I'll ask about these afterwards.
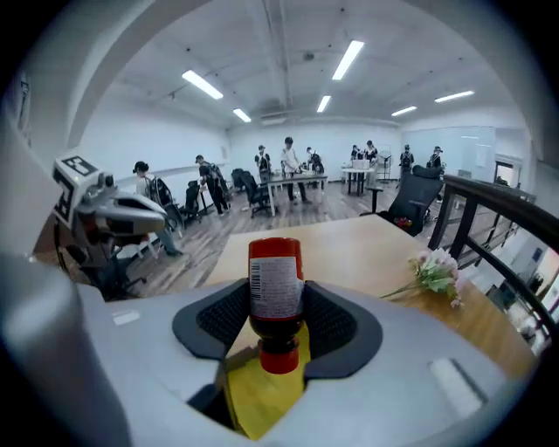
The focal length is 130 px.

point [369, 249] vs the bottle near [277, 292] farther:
Point [369, 249].
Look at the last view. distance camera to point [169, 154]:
2.7 metres.
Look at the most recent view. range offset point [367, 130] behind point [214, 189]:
1.0 metres.
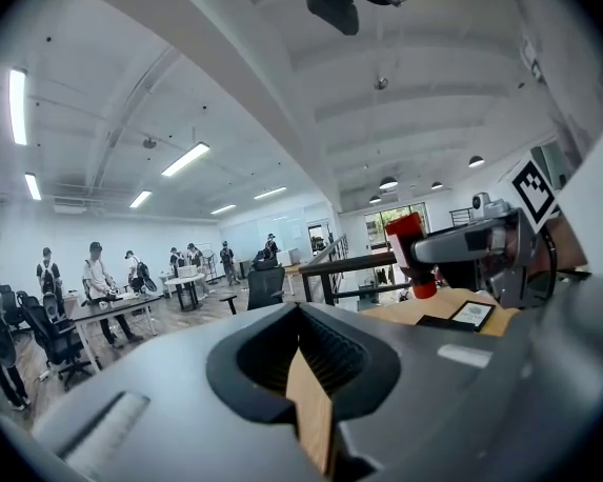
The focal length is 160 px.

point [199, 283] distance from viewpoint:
4.4 metres.
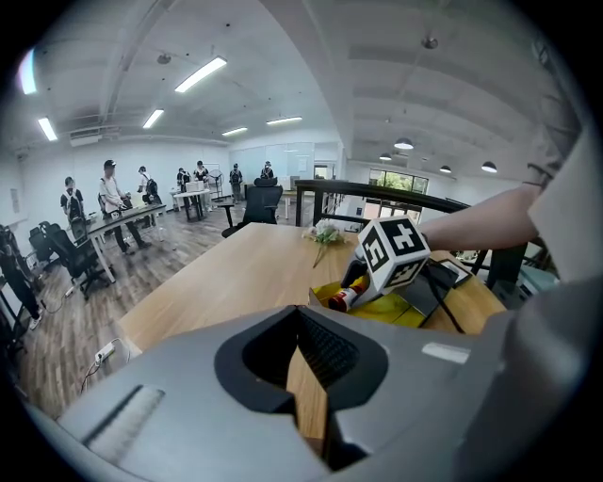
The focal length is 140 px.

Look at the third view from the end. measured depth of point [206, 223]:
3.2 metres.
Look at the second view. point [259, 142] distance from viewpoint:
3.5 metres.
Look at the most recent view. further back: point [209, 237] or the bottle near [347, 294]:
Point [209, 237].
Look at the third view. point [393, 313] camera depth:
0.3 metres.
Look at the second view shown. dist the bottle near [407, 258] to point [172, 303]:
5.8 metres.
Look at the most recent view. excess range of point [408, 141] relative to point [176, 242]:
0.7 metres.
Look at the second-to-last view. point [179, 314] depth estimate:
3.0 metres.
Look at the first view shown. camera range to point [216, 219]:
3.4 metres.
